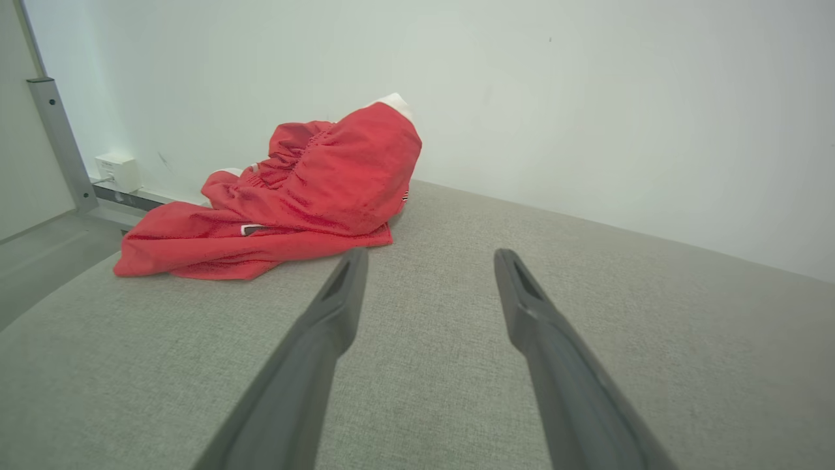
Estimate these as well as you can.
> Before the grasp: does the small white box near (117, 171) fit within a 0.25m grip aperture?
yes
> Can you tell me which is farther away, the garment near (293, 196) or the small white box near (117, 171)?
The small white box is more distant.
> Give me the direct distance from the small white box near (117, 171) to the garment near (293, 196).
Straight line: 862mm.
